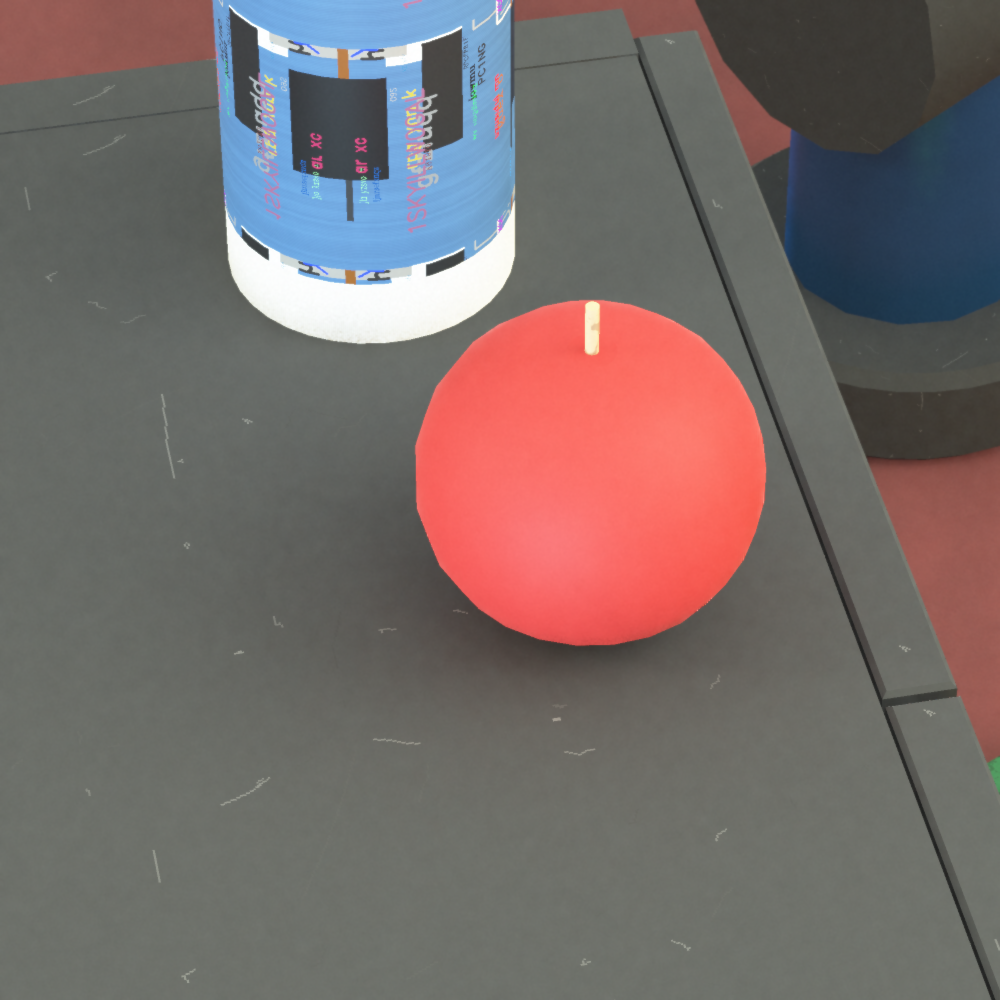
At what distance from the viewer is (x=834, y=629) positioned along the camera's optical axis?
77.9 centimetres

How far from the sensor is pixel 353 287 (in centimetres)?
82.9

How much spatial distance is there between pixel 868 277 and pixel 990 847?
562 mm

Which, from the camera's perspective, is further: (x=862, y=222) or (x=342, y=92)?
(x=862, y=222)

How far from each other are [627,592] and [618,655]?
1.26 inches

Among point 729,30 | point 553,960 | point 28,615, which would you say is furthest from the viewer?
point 729,30

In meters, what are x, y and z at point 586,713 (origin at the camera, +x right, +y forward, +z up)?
(0.015, 0.763, -0.038)

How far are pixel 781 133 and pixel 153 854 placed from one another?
72.3 cm

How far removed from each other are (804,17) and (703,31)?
0.247 m

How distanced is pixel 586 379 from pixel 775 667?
0.068m

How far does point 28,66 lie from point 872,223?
1.083ft

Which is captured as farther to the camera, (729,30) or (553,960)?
(729,30)

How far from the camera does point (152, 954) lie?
2.368ft

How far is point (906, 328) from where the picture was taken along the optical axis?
1.293m

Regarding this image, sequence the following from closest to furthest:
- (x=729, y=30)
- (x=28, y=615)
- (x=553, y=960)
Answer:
(x=553, y=960) → (x=28, y=615) → (x=729, y=30)

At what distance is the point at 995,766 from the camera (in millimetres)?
1159

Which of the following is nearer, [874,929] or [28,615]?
[874,929]

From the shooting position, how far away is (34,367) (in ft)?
2.734

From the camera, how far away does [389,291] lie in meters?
0.830

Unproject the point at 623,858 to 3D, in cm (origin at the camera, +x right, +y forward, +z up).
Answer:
(2.1, 73.8, -6.2)

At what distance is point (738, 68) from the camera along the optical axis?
4.106 feet

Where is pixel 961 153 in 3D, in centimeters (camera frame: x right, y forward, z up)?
(13.5, 125.2, 10.2)

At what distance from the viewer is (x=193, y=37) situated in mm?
1461
